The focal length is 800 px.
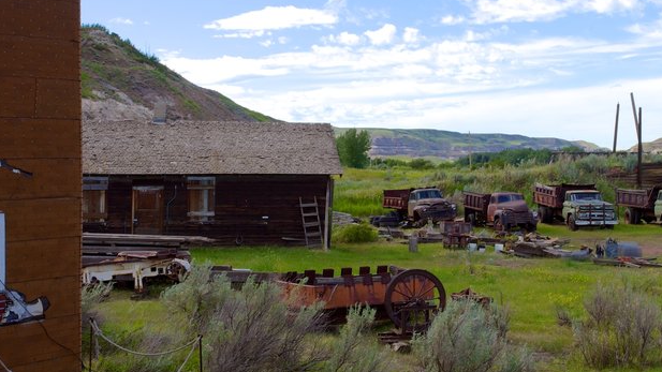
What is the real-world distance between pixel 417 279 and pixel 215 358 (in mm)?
5450

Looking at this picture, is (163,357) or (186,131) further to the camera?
(186,131)

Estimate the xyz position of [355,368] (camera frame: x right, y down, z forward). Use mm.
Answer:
(288, 2100, 9260)

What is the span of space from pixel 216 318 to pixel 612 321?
6390 mm

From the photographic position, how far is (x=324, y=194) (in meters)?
27.9

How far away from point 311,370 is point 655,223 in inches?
1165

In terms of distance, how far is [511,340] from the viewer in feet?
43.5

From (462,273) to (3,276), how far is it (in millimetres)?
13566

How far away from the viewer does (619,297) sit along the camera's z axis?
12.3 metres

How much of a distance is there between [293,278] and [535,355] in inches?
171

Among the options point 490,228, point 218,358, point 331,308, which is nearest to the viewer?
point 218,358

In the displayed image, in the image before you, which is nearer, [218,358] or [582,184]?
[218,358]

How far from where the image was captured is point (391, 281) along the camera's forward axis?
1375cm

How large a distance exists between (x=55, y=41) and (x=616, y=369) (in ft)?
29.1

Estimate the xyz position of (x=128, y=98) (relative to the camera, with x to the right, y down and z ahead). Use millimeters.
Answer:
(-15948, -6949, 65023)

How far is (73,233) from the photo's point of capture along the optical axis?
9886 mm

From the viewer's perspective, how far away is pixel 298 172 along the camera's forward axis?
27251 millimetres

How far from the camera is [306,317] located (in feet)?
32.5

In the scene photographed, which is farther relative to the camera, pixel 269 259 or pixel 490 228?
pixel 490 228

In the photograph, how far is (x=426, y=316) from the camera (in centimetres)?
1393

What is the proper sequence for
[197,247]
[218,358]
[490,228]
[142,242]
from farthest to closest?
[490,228], [197,247], [142,242], [218,358]

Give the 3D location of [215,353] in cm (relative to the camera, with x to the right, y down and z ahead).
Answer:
(-129, 188, 915)

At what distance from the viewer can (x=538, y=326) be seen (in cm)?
1447
